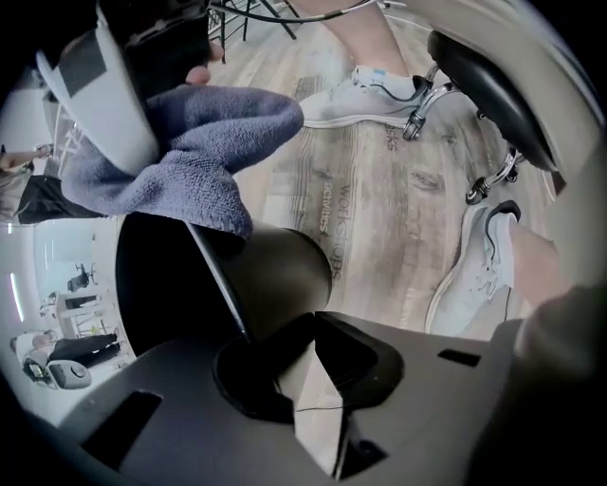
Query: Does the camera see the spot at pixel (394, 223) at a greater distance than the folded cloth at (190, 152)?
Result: yes
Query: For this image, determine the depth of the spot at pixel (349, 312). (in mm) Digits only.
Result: 269
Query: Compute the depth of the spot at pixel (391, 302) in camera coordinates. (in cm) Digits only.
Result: 24.9
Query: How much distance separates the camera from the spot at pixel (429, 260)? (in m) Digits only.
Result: 0.233
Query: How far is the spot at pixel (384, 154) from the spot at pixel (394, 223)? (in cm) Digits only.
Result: 15.4
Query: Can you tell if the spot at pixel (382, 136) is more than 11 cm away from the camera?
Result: yes
